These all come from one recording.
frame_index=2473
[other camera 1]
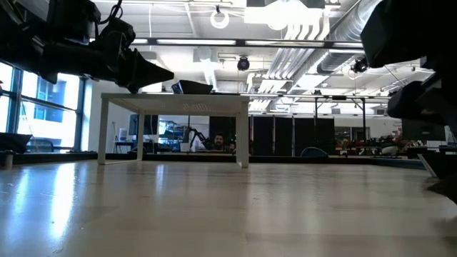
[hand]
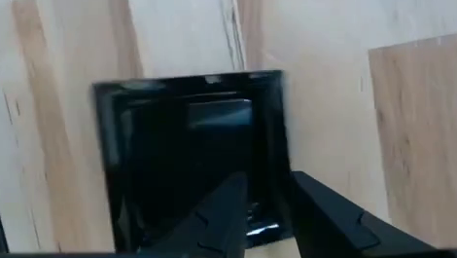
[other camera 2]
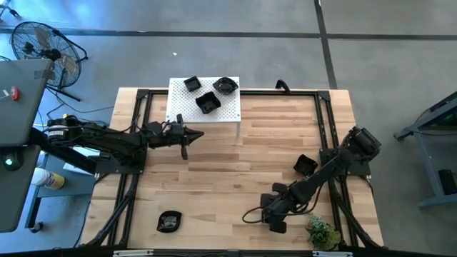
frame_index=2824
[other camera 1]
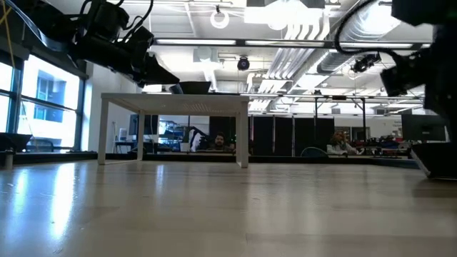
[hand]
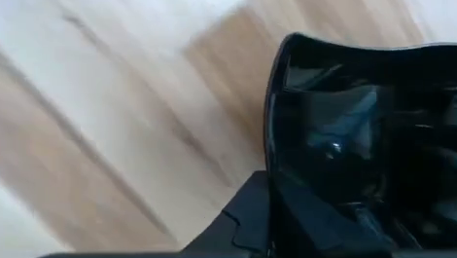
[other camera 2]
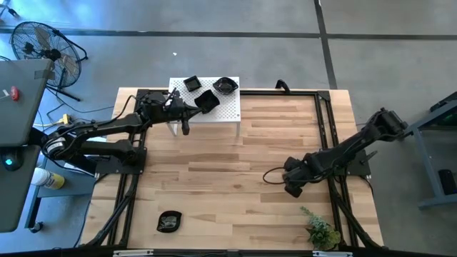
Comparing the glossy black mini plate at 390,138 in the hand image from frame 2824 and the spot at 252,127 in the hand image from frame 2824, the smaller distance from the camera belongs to the glossy black mini plate at 390,138 in the hand image from frame 2824.
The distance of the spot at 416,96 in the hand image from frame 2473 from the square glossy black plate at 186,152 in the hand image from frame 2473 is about 3.4 inches.
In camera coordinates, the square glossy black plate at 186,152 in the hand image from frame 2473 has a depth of 4.5 inches.
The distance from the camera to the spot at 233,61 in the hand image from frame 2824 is 5.5 inches.
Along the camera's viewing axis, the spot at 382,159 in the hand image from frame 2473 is 4.7 inches out.
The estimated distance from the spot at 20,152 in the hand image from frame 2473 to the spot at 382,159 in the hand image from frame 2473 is 6.5 inches.
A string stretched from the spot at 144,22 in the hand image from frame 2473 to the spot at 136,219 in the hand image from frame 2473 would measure 3.1 inches.
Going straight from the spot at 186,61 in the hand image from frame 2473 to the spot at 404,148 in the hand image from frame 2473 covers 3.6 inches.
